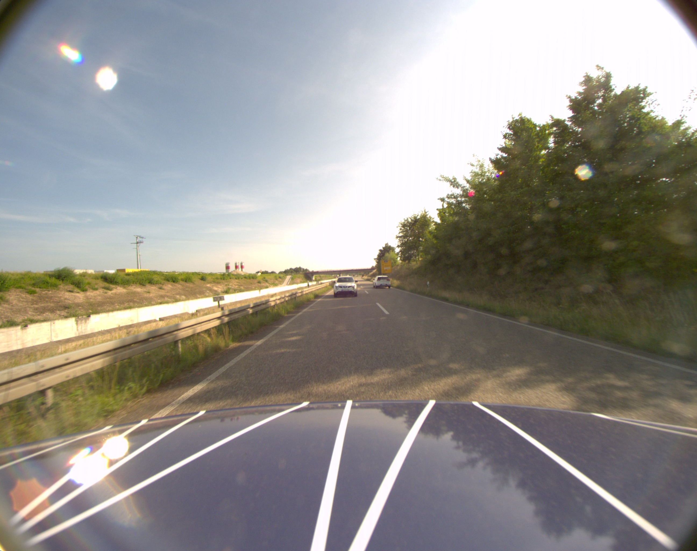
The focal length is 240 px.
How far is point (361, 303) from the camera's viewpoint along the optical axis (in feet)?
48.8

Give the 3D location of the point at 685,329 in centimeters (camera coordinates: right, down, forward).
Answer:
(835, 127, 609)

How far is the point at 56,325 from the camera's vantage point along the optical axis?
2547 cm

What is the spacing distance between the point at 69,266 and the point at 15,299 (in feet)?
43.9

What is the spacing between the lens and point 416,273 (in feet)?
130

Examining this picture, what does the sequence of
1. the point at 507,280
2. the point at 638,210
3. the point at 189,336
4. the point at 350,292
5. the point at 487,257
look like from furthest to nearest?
the point at 350,292, the point at 487,257, the point at 507,280, the point at 638,210, the point at 189,336

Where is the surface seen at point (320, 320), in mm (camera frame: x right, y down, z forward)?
(-1111, 1627, 9409)

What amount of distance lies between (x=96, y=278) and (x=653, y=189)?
237 feet

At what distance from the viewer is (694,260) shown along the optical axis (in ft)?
23.1

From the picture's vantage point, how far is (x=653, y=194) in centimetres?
846

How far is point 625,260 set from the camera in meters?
8.92

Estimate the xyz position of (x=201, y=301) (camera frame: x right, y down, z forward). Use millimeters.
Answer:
(-30246, 4731, 49931)

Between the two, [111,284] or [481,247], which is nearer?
[481,247]

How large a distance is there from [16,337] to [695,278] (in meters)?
43.7

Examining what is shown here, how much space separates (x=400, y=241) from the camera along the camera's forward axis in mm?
52117

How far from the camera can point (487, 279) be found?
686 inches

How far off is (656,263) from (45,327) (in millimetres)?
44141

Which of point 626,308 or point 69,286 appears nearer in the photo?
point 626,308

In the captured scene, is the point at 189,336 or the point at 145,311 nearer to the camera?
the point at 189,336

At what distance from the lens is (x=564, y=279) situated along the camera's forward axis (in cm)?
1165

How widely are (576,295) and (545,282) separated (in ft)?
7.92

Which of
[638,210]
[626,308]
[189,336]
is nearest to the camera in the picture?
[189,336]

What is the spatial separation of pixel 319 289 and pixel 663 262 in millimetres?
21073
